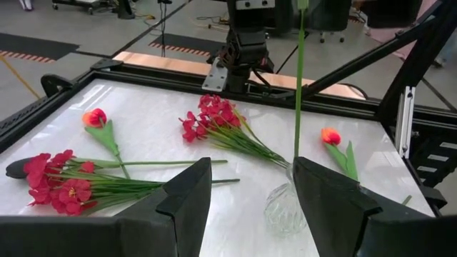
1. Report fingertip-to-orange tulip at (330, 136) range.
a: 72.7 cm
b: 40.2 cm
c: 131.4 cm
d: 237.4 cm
b
